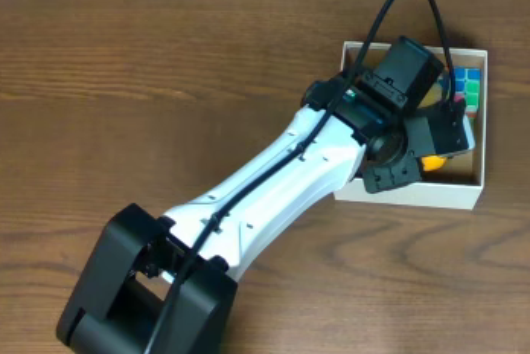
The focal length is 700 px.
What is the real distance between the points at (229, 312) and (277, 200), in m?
0.086
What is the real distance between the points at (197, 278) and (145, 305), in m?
0.068
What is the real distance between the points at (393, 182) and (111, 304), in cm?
37.1
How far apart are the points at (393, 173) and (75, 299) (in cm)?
38.1
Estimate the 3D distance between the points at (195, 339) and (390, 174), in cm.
36.7
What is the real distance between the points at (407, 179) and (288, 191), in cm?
26.9
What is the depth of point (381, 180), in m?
0.762
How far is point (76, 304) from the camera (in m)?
0.458
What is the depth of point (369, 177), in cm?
76.6
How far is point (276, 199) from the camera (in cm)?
49.8
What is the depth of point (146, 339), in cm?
45.6
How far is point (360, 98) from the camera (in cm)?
59.9
